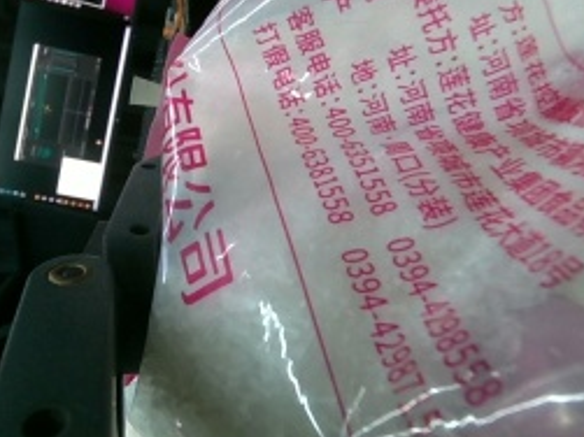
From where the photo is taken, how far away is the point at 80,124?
1.672 metres

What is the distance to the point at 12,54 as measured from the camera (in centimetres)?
158.2

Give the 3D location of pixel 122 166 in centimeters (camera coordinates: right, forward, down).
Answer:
(-61.1, 174.7, -18.7)

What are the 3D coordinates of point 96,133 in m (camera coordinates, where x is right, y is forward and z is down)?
(-0.687, 1.693, -0.297)

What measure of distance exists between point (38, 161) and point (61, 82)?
11.29 inches

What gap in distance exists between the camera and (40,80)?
5.301 feet

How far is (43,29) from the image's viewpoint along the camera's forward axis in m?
1.595

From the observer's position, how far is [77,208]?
5.665 feet

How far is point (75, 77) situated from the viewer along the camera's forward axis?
164.4cm

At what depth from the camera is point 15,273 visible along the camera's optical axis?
1.898 meters

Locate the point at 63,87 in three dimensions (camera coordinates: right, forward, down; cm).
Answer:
(-78.6, 163.9, -45.3)

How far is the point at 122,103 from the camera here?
170.0cm

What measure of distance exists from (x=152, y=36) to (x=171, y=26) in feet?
0.986

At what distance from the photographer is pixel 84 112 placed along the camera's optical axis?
5.479 feet
